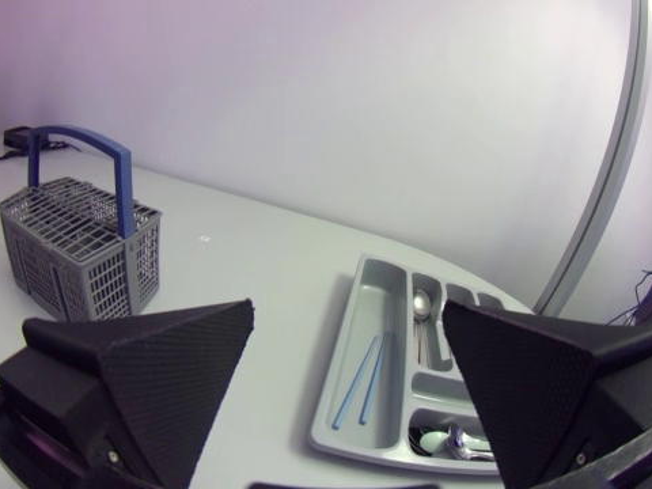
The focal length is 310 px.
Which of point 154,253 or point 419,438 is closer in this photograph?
point 419,438

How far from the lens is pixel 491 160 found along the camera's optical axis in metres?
0.704

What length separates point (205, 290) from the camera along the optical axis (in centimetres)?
42.7

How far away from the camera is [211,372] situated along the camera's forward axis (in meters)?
0.069

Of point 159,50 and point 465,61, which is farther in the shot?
point 159,50

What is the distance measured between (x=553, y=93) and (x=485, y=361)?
88.8 cm

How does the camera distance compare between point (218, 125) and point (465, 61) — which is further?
point (218, 125)

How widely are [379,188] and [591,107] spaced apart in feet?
2.303

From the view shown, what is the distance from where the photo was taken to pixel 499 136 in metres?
0.672

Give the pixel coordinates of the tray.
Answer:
(336, 394)

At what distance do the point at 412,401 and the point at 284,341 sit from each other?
17.6 centimetres

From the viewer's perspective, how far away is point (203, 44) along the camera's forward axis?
64.1 cm

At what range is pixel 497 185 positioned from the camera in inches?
28.64

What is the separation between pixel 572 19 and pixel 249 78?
0.932 m

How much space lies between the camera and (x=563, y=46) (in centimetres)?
52.6

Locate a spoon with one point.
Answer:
[420, 304]

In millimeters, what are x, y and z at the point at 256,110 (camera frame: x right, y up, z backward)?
(-181, 333, -712)

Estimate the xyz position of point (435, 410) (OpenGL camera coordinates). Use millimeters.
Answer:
(111, -178, -278)

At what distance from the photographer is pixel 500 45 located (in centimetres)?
56.6
